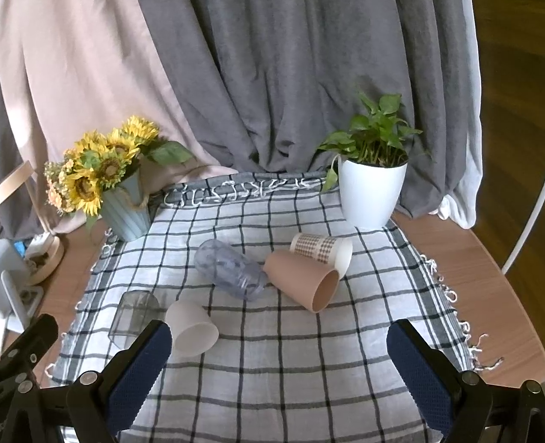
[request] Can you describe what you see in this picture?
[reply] Several cups and a clear container lie on a checked cloth on a wooden table, with a vase of sunflowers, a potted green plant and pink and grey curtains behind them, and two dark gripper fingers in the foreground.
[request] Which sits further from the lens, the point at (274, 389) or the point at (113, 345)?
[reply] The point at (113, 345).
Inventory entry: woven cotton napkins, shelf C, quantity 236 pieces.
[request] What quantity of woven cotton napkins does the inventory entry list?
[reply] The entry lists 236 pieces.
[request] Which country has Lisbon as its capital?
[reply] Lisbon is the capital of Portugal.
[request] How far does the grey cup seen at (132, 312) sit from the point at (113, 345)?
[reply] 7 centimeters.
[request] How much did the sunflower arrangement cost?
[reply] I can't tell what the sunflower arrangement cost from a photo.
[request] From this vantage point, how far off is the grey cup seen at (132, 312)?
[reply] 39 centimeters.
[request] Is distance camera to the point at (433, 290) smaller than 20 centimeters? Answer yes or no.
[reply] No.
